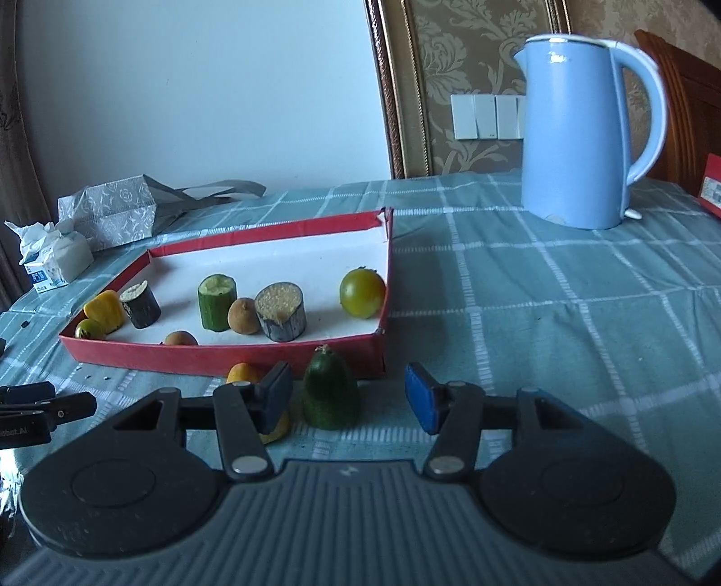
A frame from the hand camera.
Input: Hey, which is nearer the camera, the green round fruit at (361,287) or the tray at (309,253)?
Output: That would be the green round fruit.
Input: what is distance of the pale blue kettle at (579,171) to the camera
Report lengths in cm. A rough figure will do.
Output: 30 cm.
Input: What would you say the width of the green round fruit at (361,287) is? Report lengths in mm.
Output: roughly 32 mm
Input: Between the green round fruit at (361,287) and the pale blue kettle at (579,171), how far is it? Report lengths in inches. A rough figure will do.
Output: Somewhere around 12 in.
